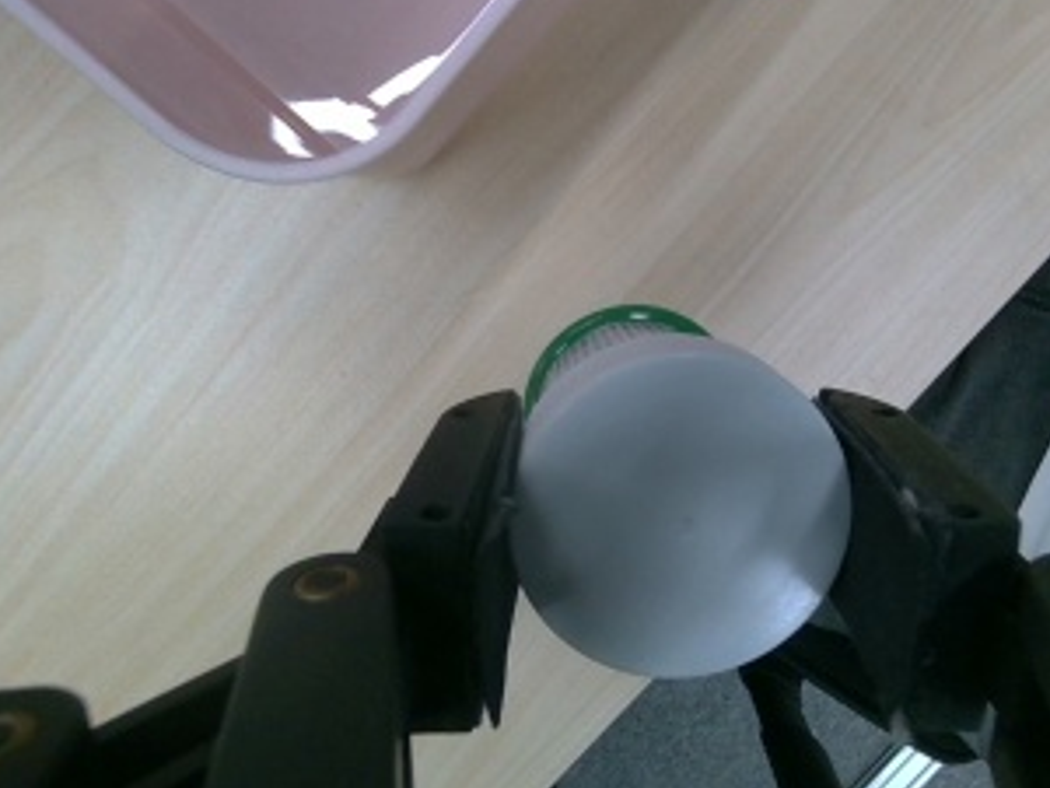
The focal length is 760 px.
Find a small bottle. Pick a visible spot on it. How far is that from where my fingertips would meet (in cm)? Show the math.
Where the fingertips would meet: at (660, 453), depth ≈ 11.4 cm
Small bottle: at (684, 499), depth ≈ 8.9 cm
Forward = object depth − fingertip depth = 8.9 − 11.4 = -2.5 cm
Right of the fingertips ≈ 0.1 cm
Down from the fingertips ≈ 0.4 cm
Distance = √(forward² + right² + down²) = √((-2.5)² + 0.1² + 0.4²) = 2.5 cm
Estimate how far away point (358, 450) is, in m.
0.250
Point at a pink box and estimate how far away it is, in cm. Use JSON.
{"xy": [299, 78], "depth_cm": 22.0}
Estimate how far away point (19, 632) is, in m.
0.246
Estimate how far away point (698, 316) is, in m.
0.259
